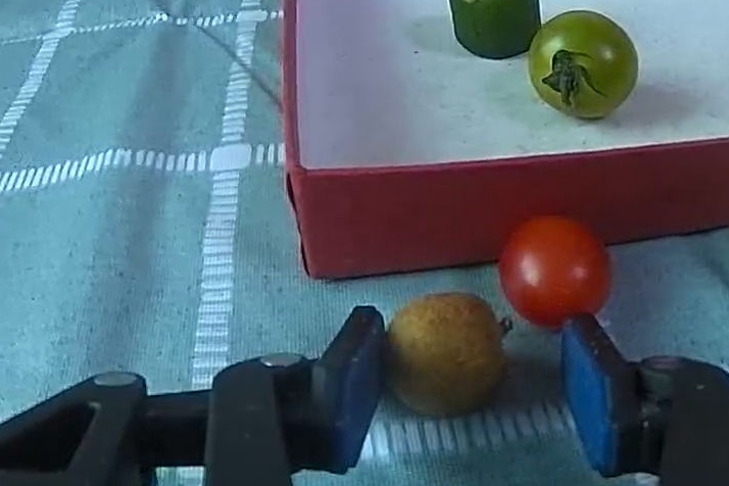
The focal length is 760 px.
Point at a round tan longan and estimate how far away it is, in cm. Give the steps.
Location: (446, 352)
Opposite edges: (447, 292), (447, 417)
Size in pixels = 417 - 292 = 125 px
Real size: about 2.6 cm
Depth = focal length * real size / size in pixels = 760 * 2.6 / 125 = 15.8 cm
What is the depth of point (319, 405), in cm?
9.9
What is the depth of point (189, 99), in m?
0.255
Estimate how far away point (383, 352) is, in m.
0.141
